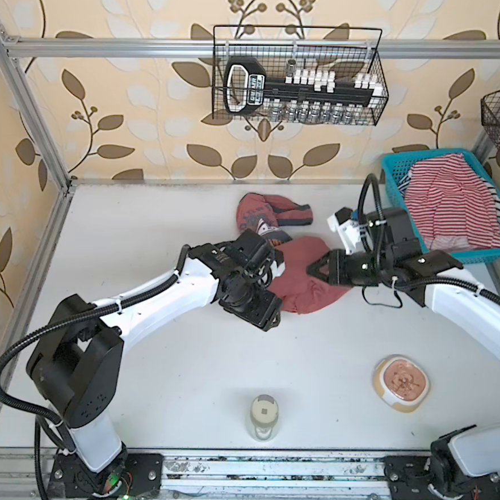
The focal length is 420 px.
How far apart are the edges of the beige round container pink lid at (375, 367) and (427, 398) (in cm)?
10.9
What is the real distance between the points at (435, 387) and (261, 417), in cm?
38.1
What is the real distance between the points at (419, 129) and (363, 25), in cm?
35.2
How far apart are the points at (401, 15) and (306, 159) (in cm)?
43.4
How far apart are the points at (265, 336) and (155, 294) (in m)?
0.457
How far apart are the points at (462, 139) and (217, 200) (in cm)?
69.8
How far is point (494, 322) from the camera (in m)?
0.508
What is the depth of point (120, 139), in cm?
114.6
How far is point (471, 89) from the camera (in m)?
1.023
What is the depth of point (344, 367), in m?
0.882
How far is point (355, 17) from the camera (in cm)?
90.3
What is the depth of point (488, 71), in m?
1.000
